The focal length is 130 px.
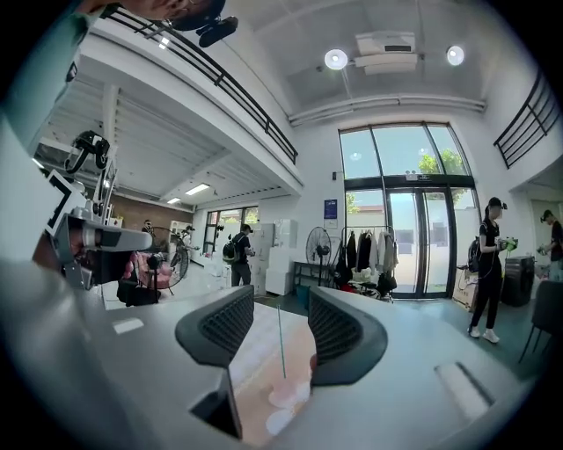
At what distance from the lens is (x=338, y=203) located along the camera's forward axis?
9.103 ft

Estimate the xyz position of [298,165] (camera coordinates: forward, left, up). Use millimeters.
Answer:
(3437, -474, 1553)

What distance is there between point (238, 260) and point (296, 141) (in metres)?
3.589

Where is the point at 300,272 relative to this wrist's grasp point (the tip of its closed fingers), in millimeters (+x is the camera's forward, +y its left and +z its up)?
(2784, -443, -1103)

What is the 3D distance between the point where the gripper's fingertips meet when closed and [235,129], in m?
1.992

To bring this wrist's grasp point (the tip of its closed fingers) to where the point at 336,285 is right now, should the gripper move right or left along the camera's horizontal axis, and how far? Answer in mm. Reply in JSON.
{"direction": "right", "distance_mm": 1087}

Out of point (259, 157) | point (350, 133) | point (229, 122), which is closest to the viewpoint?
point (229, 122)

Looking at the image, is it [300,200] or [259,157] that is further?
[300,200]

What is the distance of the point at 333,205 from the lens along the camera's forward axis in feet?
9.238

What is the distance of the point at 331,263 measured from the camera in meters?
2.632

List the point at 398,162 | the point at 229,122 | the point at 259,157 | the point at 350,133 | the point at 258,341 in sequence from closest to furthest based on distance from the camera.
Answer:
the point at 258,341 < the point at 229,122 < the point at 259,157 < the point at 398,162 < the point at 350,133

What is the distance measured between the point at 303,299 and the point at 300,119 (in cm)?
461.2

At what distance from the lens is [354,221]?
279.0 cm

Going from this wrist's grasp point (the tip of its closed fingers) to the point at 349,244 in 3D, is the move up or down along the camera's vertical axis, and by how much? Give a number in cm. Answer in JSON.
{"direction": "down", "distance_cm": 39.1}

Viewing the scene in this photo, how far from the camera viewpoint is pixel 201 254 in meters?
5.087

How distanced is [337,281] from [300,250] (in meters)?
1.100

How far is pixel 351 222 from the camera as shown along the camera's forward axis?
9.242ft

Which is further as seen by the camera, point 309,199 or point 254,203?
point 254,203

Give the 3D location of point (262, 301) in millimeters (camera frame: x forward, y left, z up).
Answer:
(2466, 384, -1616)

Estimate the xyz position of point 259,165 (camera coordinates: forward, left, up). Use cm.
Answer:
(211.2, 35.9, 95.6)

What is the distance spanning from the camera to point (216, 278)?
12.706 feet

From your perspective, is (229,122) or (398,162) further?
(398,162)

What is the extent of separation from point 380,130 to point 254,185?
3845 mm

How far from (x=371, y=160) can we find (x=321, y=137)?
1.477 meters

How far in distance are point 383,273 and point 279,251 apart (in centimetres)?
228.5

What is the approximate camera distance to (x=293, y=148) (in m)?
3.269

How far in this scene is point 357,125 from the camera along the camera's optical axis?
9.513ft
